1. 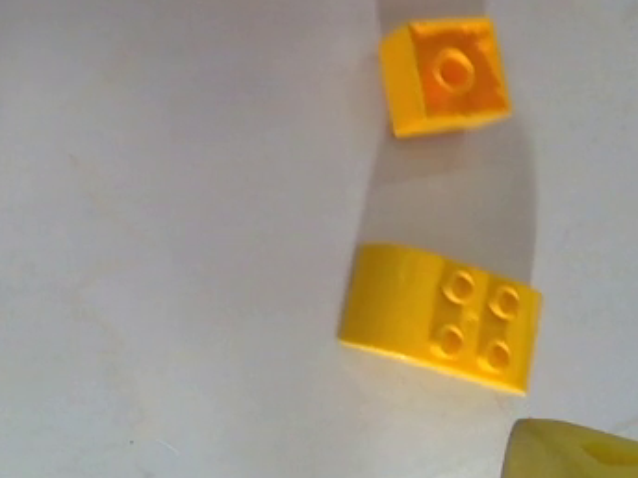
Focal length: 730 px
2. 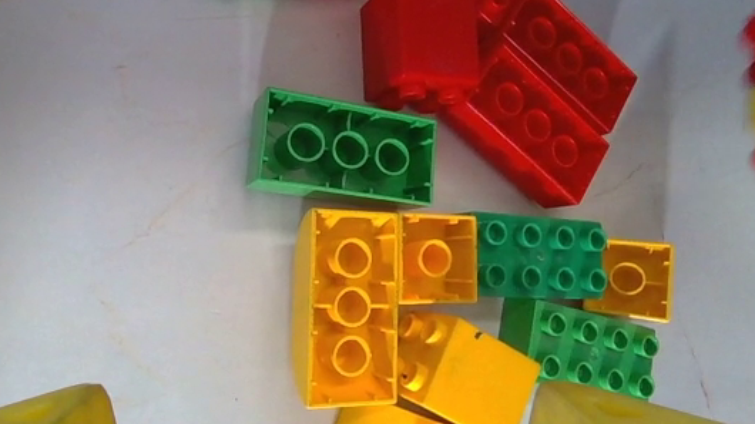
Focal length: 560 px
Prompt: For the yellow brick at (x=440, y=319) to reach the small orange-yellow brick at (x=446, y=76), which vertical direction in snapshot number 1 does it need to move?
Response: Up.

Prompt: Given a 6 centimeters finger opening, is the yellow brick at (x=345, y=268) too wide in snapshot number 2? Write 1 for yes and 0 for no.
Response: 0

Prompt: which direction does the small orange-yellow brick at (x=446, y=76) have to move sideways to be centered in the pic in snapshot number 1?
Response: Left.

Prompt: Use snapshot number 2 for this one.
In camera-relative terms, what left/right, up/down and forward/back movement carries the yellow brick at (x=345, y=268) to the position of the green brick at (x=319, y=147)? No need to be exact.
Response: Left: 1 centimeter, up: 4 centimeters and back: 0 centimeters.

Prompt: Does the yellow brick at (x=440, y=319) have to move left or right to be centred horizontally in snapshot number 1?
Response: Left.

